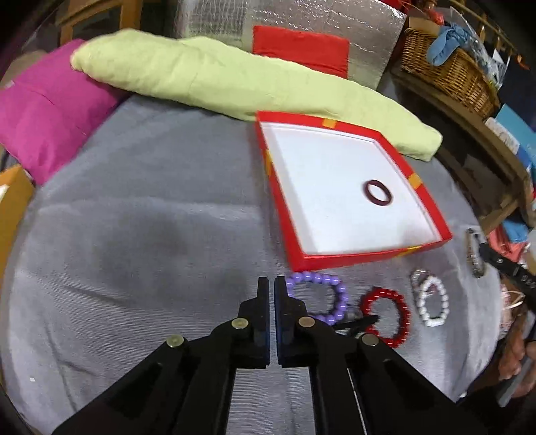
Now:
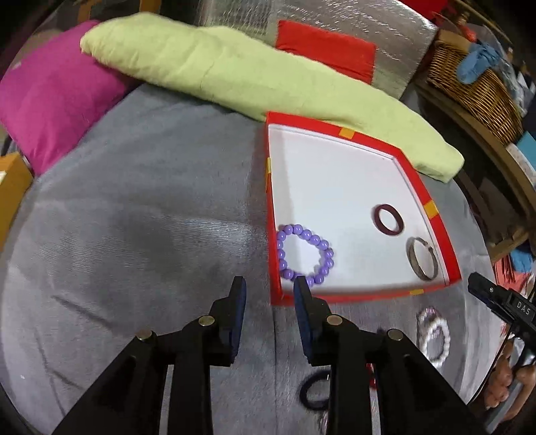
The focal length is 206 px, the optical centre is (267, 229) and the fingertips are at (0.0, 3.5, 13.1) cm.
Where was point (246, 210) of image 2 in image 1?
[249, 194]
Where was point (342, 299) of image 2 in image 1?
[345, 260]
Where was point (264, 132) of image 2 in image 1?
[256, 129]
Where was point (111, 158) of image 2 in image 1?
[112, 162]
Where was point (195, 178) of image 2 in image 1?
[195, 172]
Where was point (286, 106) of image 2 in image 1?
[269, 105]
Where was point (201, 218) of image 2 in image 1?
[208, 204]
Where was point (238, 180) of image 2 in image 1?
[236, 170]
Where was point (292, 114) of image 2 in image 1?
[280, 111]
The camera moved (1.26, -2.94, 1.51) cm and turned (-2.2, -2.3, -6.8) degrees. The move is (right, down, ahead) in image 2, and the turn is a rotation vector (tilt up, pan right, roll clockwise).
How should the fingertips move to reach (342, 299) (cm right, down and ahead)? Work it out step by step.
In image 1: (345, 260)
Lens distortion: too large to triangulate
Estimated depth ≈ 14.1 cm
Right of the camera ≈ 5.6 cm
Down from the camera ≈ 5.3 cm
Offset = (right, down, depth) - fingertips = (5.6, 5.3, 14.1) - (0.0, 3.5, 13.1) = (5.6, 1.8, 1.0) cm
If I closed now, would that point be between the fingertips? no
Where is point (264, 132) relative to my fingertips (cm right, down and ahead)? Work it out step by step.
In image 1: (256, 129)
Lens distortion: too large to triangulate
Estimated depth ≈ 27.8 cm
Right of the camera ≈ -0.5 cm
Down from the camera ≈ -14.2 cm
Offset = (right, down, depth) - fingertips = (-0.5, -14.2, 27.8) - (0.0, 3.5, 13.1) = (-0.5, -17.7, 14.7) cm
If I closed now, would that point be between the fingertips? no
